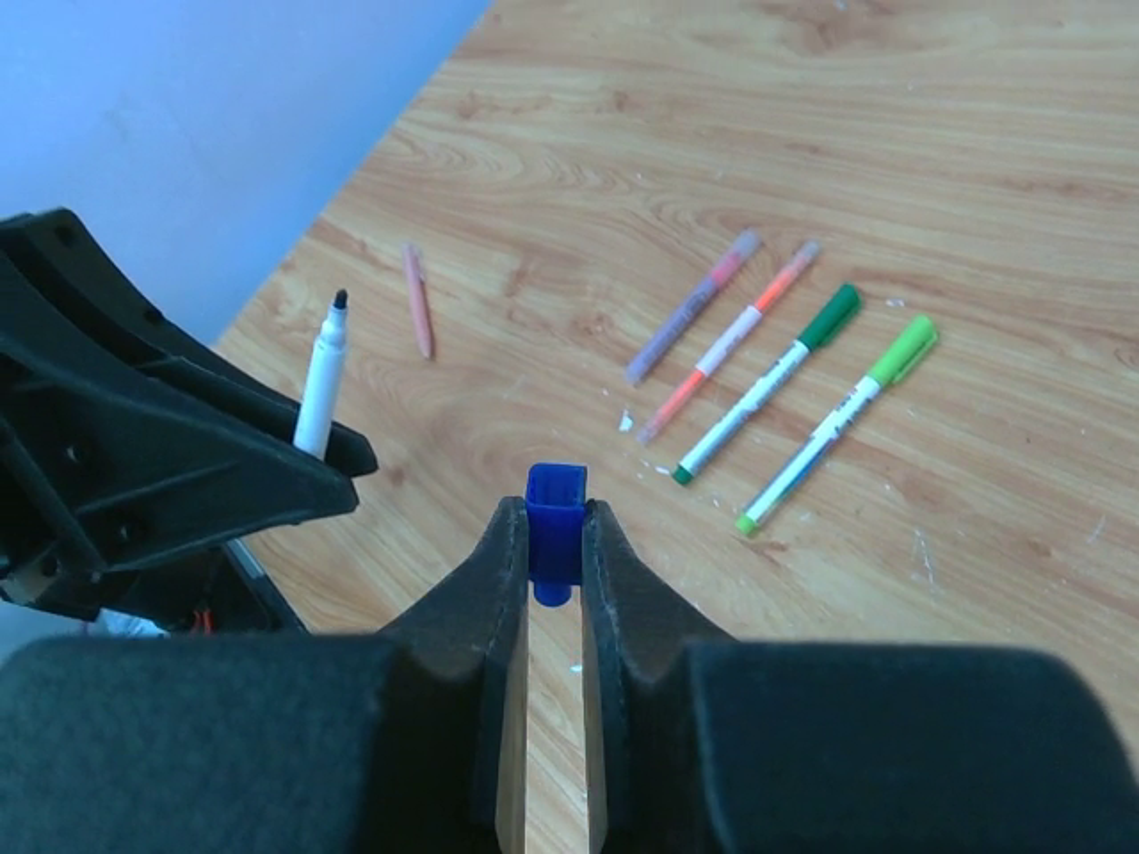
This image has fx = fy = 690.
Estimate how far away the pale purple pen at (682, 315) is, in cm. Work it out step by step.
Physical span ~ 12.0 cm
Edges: (626, 379), (756, 233)
Span in pixels = sqrt((756 - 626)**2 + (379 - 233)**2) = 195 px
Depth = focal length * physical span / span in pixels = 690 * 12.0 / 195 = 42.5 cm
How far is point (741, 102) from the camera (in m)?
0.496
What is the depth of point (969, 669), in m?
0.033
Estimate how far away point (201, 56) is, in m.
0.648
